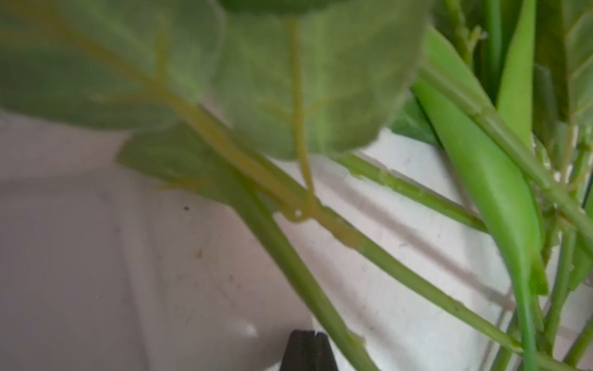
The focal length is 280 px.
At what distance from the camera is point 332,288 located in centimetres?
10.0

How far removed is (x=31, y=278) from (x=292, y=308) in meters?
0.069

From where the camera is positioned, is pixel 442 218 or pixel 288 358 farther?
pixel 442 218

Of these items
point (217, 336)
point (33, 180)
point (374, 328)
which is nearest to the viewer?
point (33, 180)

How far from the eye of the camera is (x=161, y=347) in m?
0.080

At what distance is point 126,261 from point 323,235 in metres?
0.058

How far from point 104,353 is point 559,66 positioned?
0.167 m

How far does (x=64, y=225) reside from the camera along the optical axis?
2.66 inches

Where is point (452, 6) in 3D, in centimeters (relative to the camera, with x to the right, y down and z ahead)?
(5.2, -5.6, 9.1)

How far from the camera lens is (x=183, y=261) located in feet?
0.261

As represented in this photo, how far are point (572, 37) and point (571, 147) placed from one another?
37mm

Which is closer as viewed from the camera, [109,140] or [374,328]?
[109,140]

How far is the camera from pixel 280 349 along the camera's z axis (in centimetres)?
9.6

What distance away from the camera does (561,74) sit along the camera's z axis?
0.318ft

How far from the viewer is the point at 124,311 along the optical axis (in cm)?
7.5

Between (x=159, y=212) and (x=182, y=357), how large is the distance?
0.135 feet

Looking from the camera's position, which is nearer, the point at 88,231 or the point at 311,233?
the point at 88,231

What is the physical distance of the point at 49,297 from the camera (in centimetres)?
6.8

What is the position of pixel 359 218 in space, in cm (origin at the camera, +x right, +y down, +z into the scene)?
(2.3, 1.1, 10.0)

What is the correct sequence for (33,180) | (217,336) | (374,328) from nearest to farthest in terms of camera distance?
(33,180) → (217,336) → (374,328)

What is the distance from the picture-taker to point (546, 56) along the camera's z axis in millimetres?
99

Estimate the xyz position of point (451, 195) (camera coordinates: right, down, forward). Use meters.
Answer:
(0.065, 0.004, 0.115)

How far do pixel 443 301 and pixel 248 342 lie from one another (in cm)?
8.5
